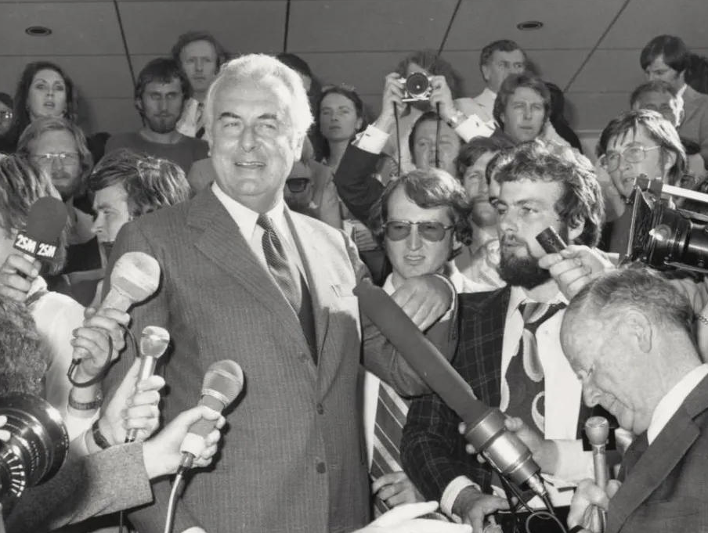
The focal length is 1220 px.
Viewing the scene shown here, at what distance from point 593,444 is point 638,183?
2.06ft

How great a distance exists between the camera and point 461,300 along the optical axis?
2.83 m

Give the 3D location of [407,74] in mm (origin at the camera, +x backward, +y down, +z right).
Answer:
(-4206, -647, 179)

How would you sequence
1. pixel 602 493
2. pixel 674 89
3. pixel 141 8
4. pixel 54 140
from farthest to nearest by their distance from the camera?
pixel 141 8, pixel 674 89, pixel 54 140, pixel 602 493

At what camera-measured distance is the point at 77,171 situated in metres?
4.05

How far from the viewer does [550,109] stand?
4939 mm

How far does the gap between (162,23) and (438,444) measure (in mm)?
5026

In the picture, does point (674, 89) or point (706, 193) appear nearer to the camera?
point (706, 193)

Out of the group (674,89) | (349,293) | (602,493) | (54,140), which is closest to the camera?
(602,493)

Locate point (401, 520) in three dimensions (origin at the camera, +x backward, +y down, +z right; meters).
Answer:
(-1.40, 0.29, 0.06)

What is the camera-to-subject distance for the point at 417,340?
2346mm

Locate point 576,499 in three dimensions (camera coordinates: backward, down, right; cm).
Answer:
(-214, 41, 39)

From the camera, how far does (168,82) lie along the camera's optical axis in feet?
15.7

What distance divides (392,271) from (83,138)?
1.34 meters

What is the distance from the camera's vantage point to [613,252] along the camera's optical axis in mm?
3174

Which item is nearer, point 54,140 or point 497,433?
point 497,433

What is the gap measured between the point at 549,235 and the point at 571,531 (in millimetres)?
583

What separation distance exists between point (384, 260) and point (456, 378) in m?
1.58

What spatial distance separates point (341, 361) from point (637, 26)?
5634 mm

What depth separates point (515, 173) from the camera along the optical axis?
2.77 metres

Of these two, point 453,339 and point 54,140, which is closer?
point 453,339

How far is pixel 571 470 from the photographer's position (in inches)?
94.8

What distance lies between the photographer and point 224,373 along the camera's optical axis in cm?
201
